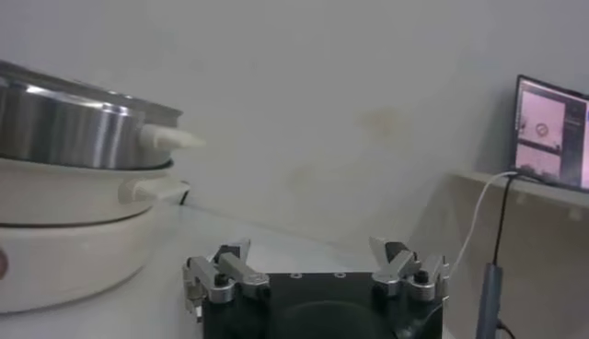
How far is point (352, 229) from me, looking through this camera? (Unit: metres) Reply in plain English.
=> The z-distance from the camera to point (352, 229) is 0.761 metres.
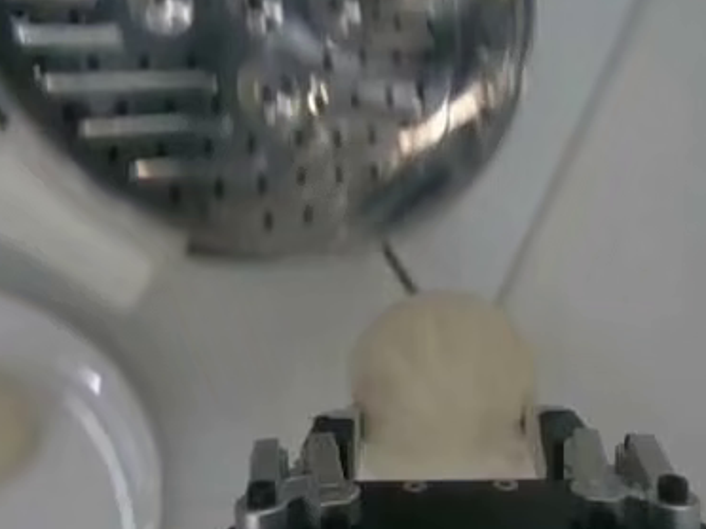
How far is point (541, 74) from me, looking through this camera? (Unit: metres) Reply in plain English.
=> The z-distance from the camera to point (541, 74) is 0.638 metres.
